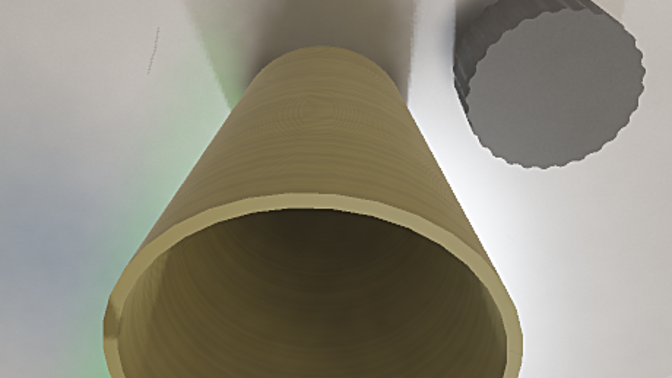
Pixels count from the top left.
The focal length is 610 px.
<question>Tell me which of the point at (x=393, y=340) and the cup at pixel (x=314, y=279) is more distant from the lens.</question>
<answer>That's the cup at pixel (x=314, y=279).</answer>
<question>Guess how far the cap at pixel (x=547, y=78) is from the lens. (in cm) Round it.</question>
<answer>Looks like 18 centimeters.</answer>
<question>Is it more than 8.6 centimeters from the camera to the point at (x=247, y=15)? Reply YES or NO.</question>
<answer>YES</answer>
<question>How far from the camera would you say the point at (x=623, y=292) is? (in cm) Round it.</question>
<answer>Maybe 26 centimeters.</answer>
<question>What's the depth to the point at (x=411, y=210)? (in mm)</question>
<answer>Its depth is about 105 millimeters.</answer>
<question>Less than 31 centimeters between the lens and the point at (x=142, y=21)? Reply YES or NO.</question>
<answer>YES</answer>
